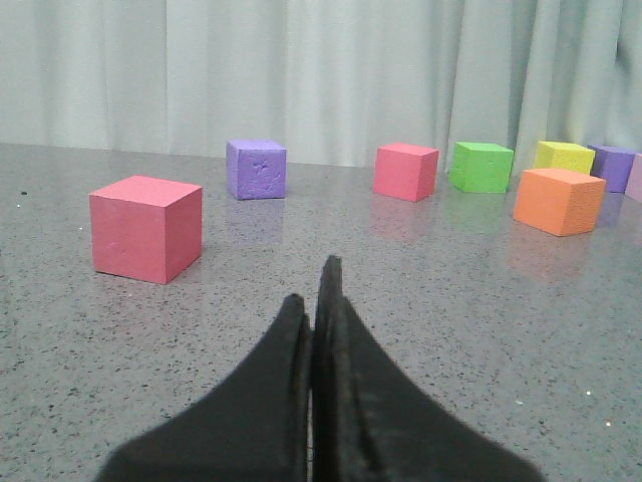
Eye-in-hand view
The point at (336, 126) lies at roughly 77 centimetres from the camera.
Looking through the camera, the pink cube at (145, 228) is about 35 centimetres away.
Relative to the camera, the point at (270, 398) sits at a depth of 7 centimetres.
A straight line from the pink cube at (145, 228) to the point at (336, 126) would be 47 centimetres long.
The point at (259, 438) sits 6 centimetres from the camera.
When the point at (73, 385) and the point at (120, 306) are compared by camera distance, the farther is the point at (120, 306).
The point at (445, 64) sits 74 centimetres from the camera.
